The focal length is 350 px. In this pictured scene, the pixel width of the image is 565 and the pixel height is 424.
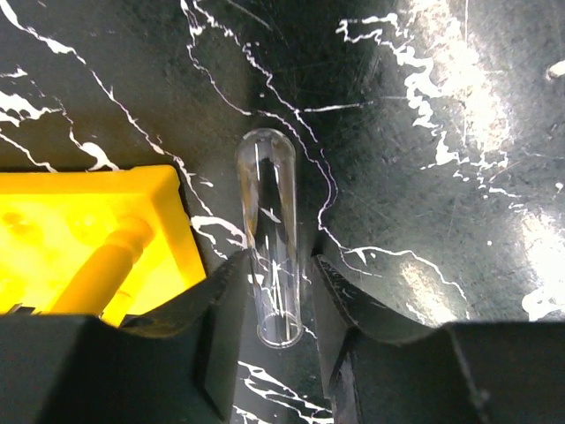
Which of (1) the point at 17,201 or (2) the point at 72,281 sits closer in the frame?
(2) the point at 72,281

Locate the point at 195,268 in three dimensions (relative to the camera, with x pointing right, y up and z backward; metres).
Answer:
(-0.040, -0.024, -0.157)

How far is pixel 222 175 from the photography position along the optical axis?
0.13m

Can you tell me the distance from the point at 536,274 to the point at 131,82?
0.556 ft

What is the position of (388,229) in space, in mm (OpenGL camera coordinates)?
(41, -5, -135)

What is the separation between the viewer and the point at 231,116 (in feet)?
0.39

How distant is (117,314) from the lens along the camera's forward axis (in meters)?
0.16

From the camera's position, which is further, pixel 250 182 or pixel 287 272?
pixel 287 272

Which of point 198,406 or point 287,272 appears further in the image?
point 287,272

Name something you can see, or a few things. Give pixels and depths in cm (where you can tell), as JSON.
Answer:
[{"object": "yellow rack", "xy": [79, 230], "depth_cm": 14.0}, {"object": "clear tube", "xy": [269, 238]}]

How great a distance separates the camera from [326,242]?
0.473 feet

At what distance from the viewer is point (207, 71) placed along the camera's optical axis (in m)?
0.11

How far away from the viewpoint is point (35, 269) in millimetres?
160

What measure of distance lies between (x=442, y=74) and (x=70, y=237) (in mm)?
152

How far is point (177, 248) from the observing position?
0.14 meters

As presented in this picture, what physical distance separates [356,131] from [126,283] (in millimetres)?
120

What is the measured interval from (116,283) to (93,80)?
71 mm

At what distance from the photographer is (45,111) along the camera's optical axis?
128mm
